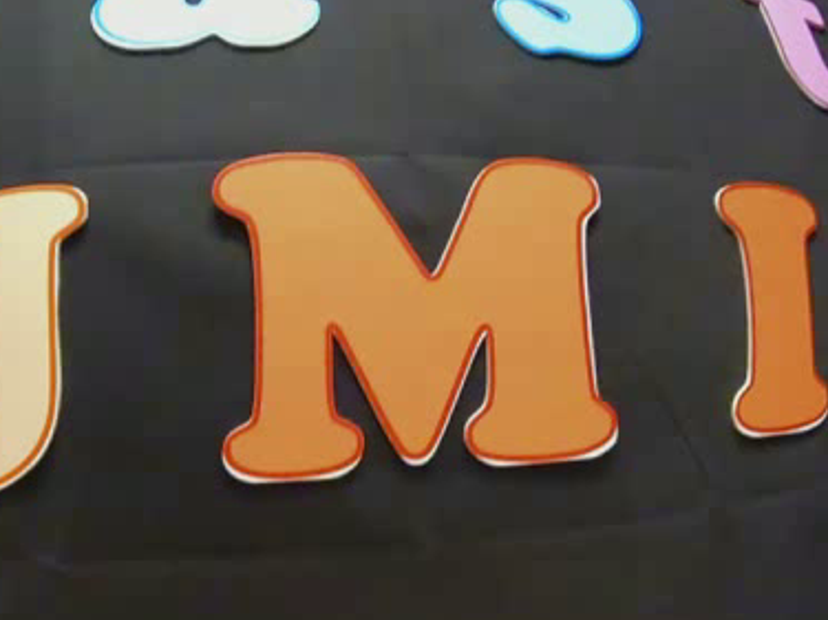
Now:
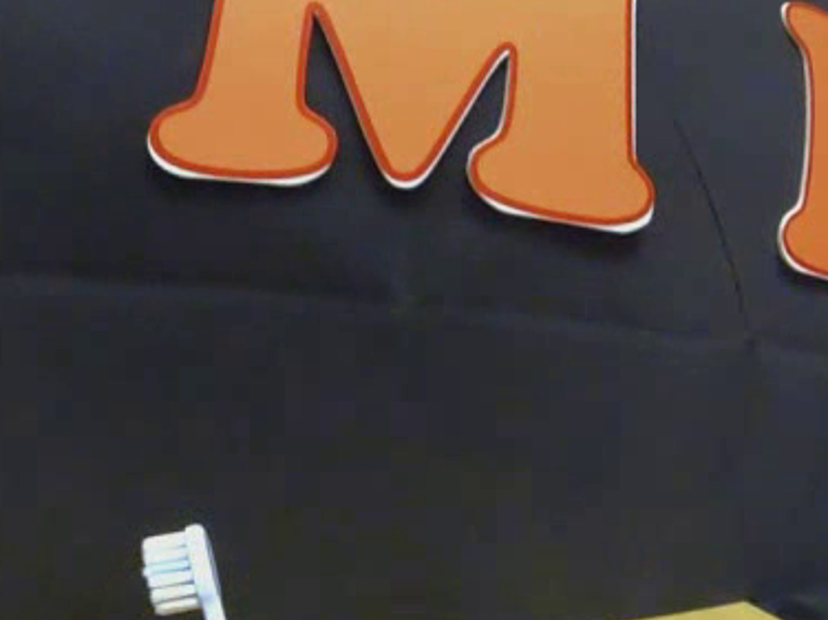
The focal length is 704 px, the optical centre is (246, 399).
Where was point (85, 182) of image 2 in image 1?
[176, 488]
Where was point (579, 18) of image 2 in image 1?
[539, 282]
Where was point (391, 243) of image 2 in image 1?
[414, 504]
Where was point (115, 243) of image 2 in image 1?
[203, 533]
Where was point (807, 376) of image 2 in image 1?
[794, 519]
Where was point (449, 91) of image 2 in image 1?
[443, 377]
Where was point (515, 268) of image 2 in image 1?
[512, 502]
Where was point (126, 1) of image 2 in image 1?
[175, 333]
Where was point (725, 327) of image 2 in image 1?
[709, 506]
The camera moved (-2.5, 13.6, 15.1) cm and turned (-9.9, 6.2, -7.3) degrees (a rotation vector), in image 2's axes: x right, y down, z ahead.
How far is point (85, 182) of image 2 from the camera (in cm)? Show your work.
Same point in image 1: (176, 488)
Lens distortion: too large to triangulate
Estimated depth ≈ 44.1 cm
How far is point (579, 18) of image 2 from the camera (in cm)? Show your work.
Same point in image 1: (539, 282)
Lens distortion: too large to triangulate
Estimated depth ≈ 42.4 cm
